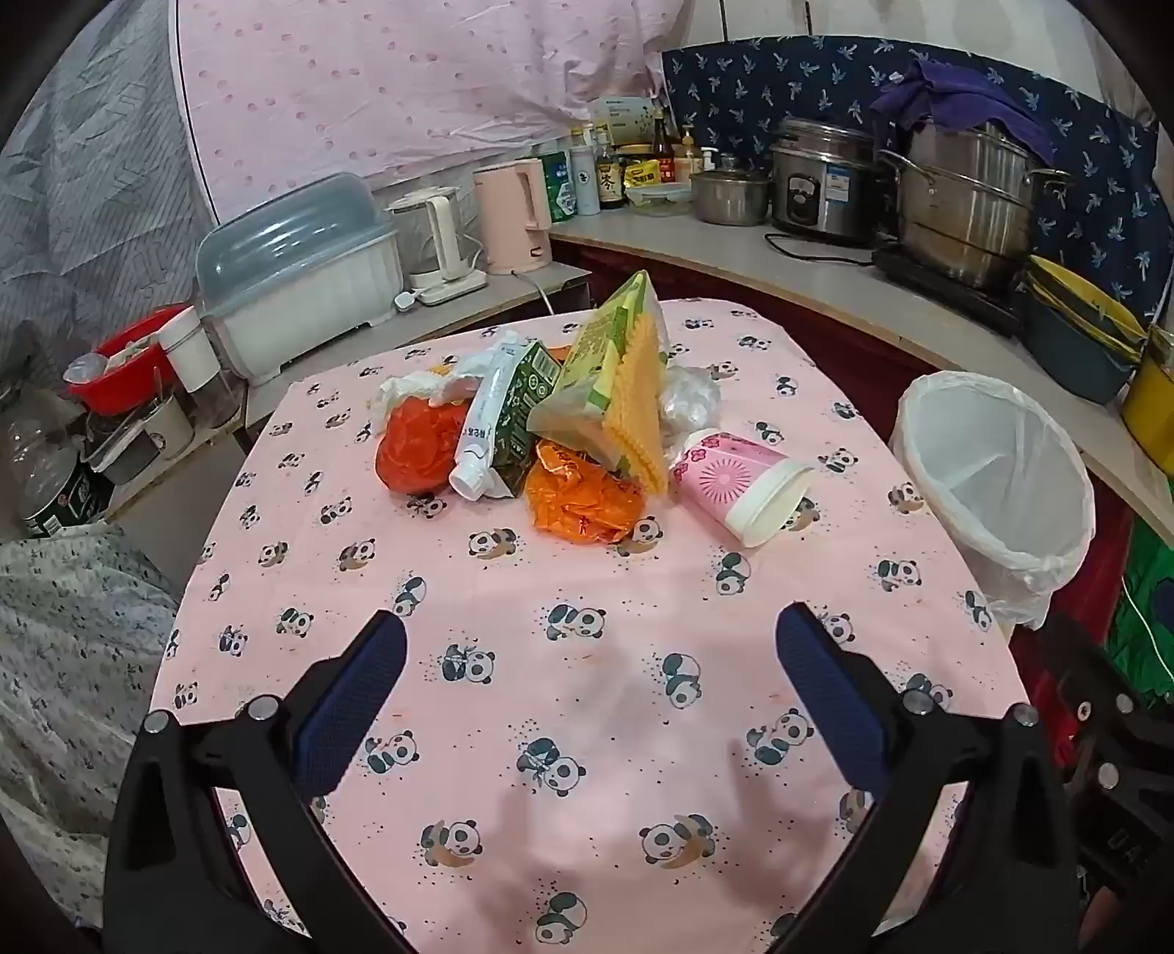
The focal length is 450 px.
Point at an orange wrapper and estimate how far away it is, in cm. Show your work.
Position in the image: (582, 500)
Edges: (526, 479), (638, 520)
Size in the image = sqrt((638 - 526)^2 + (520 - 479)^2) = 119 px
Actual size: about 9.0 cm
Depth = focal length * actual size / size in the image = 450 * 9.0 / 119 = 34.0 cm
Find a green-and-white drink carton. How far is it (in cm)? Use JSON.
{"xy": [507, 410], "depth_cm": 33.5}
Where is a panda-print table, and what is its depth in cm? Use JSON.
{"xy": [587, 660], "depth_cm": 24.6}
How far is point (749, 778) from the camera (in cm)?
18.1
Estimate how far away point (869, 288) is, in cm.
55.2
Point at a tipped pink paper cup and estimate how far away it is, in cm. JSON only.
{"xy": [742, 483], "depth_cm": 27.7}
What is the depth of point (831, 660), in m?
0.078
